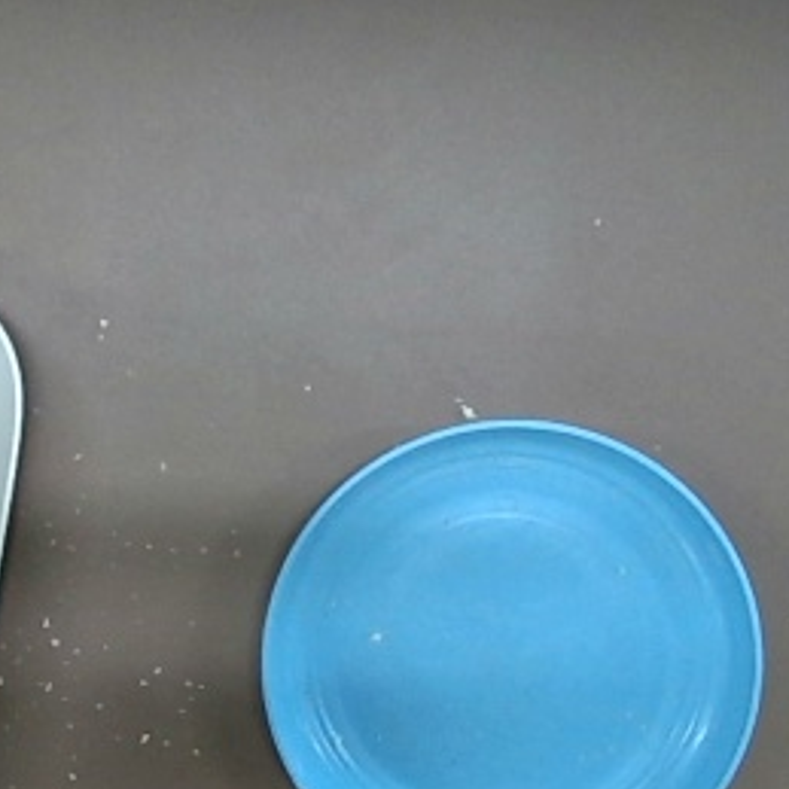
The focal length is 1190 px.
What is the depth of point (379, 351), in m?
0.49
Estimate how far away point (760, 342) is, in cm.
48.1
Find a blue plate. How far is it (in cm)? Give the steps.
Location: (516, 638)
Opposite edges: (266, 678), (758, 640)
Span in pixels = √((758 - 266)² + (678 - 640)²) = 493 px
Real span ≈ 19.7 cm
Depth = focal length · real span / span in pixels = 1190 · 19.7 / 493 = 47.6 cm
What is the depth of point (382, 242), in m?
0.48
